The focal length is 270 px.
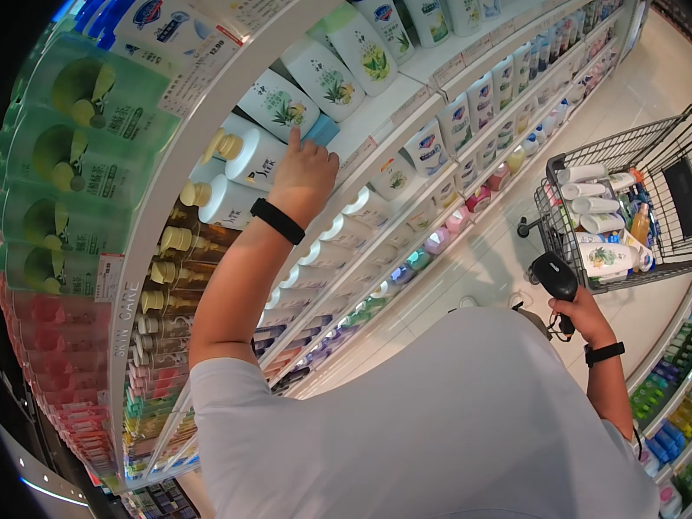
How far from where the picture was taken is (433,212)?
2.948ft

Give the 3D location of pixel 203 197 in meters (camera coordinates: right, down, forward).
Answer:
(-0.205, -0.089, 0.334)

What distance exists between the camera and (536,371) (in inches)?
8.50

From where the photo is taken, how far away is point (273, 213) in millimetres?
314

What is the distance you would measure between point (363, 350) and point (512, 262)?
1.31 meters

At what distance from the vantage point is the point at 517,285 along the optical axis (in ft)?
3.66

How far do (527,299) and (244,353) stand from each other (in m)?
1.28

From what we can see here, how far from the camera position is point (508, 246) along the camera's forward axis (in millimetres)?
1138

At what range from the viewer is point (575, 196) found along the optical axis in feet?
1.60

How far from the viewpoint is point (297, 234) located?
33.0 cm

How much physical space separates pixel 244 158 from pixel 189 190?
8.9 centimetres

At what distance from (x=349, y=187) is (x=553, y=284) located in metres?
0.40

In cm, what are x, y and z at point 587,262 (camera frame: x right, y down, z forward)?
(58.1, -0.1, 44.7)

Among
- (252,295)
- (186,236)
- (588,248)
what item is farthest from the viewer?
(588,248)

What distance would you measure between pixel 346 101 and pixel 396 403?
480mm

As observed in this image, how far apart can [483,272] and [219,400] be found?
1.27m

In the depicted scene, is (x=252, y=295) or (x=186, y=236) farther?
(x=186, y=236)

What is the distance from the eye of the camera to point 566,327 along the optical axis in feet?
1.19

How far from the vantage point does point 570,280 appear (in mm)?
328

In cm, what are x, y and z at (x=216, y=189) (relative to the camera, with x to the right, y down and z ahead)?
(-19.5, -10.5, 35.5)

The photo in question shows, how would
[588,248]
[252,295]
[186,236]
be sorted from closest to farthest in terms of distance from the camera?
[252,295] → [186,236] → [588,248]

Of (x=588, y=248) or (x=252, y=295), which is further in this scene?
(x=588, y=248)
